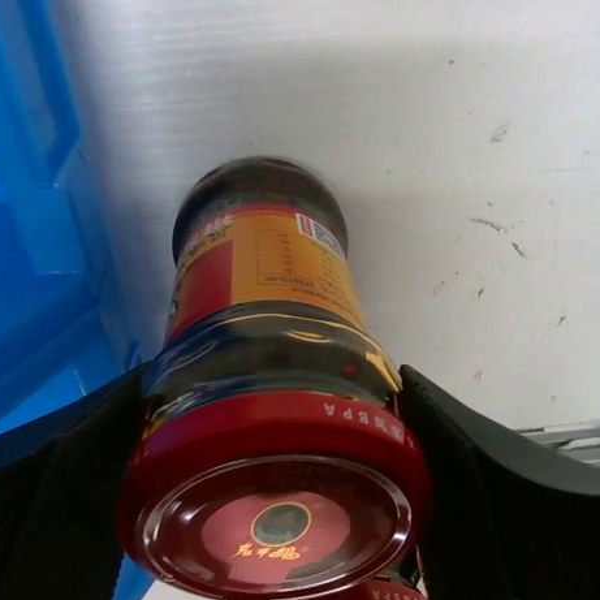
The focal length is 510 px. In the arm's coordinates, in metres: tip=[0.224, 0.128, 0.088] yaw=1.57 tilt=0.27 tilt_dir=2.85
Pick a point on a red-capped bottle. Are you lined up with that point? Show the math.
Red-capped bottle: pixel (266, 339)
Going straight down, the gripper lands at: (276, 376)
Offset right in the image ≈ -0.003 m
Offset up in the image ≈ 0.038 m
Image right, in the arm's axes = (cos(yaw), sin(yaw)) = (cos(1.57), sin(1.57)) = (0.001, 1.000)
Image up, in the arm's axes = (-sin(yaw), cos(yaw)) = (-1.000, 0.001)
Move = offset right · image right + offset up · image up = -0.003 · (0.001, 1.000) + 0.038 · (-1.000, 0.001) = (-0.038, -0.003) m
New position = tip + move = (0.224, 0.128) + (-0.038, -0.003) = (0.186, 0.125) m
Length of the move = √((-0.038)² + (-0.003)²) = 0.038 m
Lined up (within 0.02 m)? 0.038 ≥ 0.02, so no
